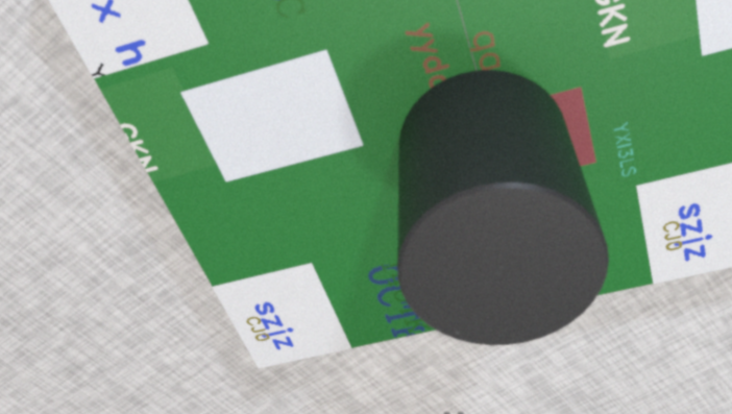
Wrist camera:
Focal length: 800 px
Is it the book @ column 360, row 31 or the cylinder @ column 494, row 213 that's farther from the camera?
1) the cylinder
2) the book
2)
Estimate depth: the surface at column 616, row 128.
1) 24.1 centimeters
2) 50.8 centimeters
1)
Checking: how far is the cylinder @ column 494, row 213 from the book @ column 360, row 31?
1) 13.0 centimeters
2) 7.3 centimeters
2)
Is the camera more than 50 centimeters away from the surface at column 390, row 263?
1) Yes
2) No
2)
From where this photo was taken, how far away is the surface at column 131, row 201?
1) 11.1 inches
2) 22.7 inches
1)
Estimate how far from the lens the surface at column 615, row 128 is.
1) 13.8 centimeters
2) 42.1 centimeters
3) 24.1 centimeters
3)
